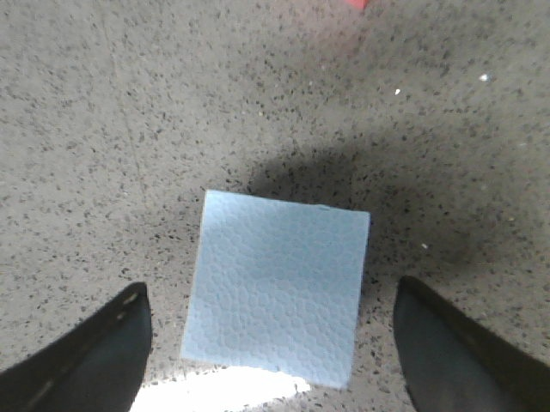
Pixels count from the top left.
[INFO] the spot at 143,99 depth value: 22 centimeters
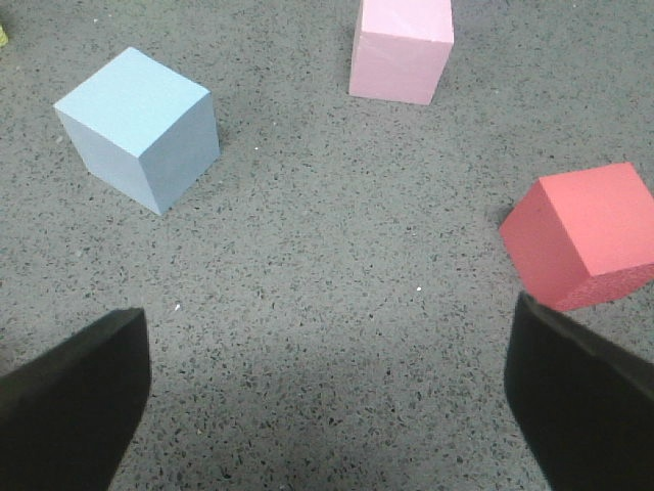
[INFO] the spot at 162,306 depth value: 29 centimeters
